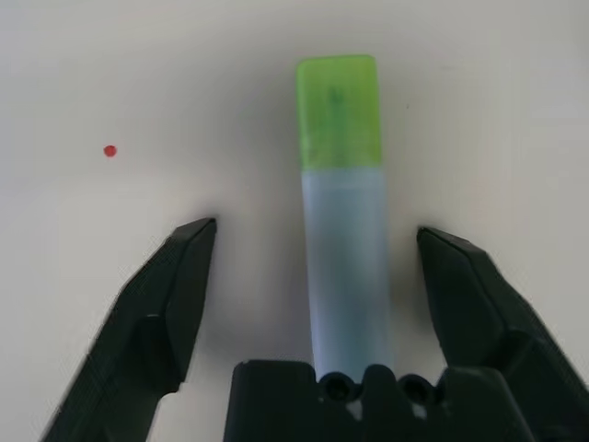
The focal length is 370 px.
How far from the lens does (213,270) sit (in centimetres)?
12.3

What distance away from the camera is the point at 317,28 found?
0.120 metres

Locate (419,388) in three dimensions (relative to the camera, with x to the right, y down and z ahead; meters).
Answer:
(0.021, 0.028, 0.061)

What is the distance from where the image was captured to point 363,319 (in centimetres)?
10.8

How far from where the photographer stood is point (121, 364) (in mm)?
69

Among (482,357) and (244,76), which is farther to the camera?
(244,76)

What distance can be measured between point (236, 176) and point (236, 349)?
0.058 metres

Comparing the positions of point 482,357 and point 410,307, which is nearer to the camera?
point 482,357

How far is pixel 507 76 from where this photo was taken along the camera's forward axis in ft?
0.381

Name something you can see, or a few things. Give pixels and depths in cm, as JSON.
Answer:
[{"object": "green-capped stick", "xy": [340, 203], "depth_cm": 10.7}]

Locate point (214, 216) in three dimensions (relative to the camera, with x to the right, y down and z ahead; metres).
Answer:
(-0.026, -0.002, 0.123)

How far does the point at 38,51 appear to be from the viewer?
0.419ft

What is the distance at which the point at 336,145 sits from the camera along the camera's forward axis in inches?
4.21

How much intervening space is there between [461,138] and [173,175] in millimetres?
96

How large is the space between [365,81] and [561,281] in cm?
8.8

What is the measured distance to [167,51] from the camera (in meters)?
0.124
